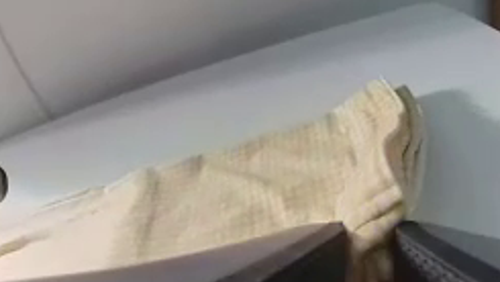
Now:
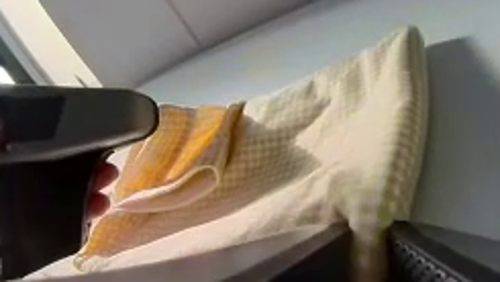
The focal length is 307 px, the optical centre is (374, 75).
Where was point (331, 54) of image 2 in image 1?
[129, 170]
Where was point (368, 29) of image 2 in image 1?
[168, 145]
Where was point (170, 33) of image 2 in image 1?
[22, 96]
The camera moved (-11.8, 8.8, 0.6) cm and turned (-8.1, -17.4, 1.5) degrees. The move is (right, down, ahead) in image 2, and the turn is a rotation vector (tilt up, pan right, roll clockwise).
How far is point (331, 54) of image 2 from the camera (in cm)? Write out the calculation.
Match in image 1: (129, 170)
Lens distortion: too large to triangulate
Depth ≈ 34.5 cm
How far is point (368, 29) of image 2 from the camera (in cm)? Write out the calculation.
Match in image 1: (168, 145)
Lens distortion: too large to triangulate
Depth ≈ 35.6 cm
